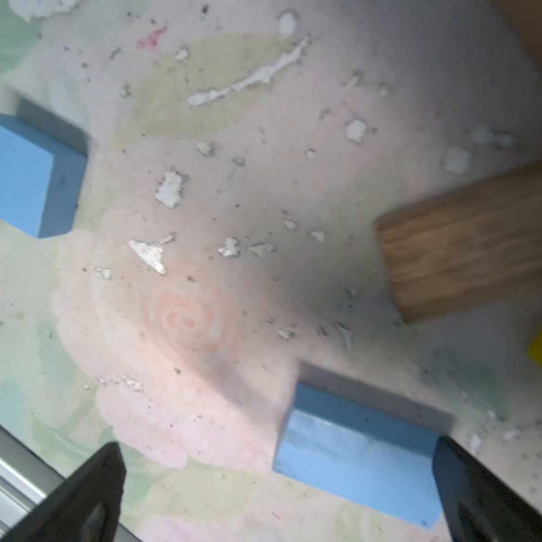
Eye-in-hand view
Making a two-panel strip of the blue cube located at (23, 173) and the blue brick located at (364, 455) arranged as they are in the photo, which panel goes on the left, the blue brick located at (364, 455) or the blue cube located at (23, 173)?
the blue cube

Hit the blue cube located at (23, 173) sideways toward the nearest side edge of the frame. Which way is that, right or left?
left

